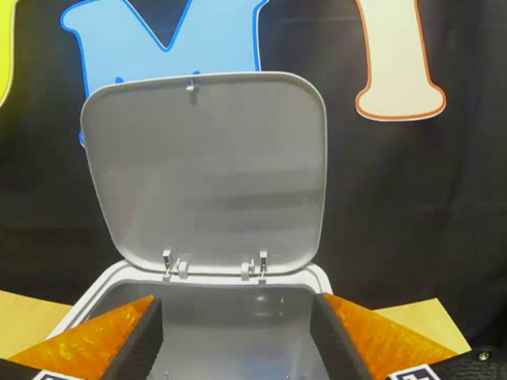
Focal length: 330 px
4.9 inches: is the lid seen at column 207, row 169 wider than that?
yes

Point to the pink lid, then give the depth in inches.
I don't see the pink lid anywhere in the frame.

